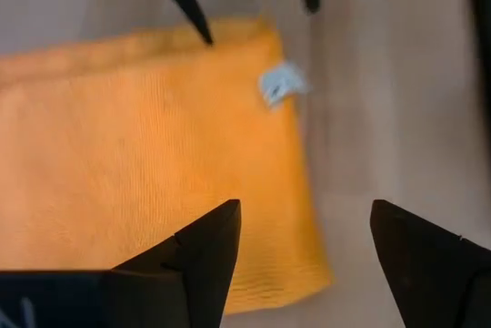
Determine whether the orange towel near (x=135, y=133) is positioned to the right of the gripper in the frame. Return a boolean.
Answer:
False
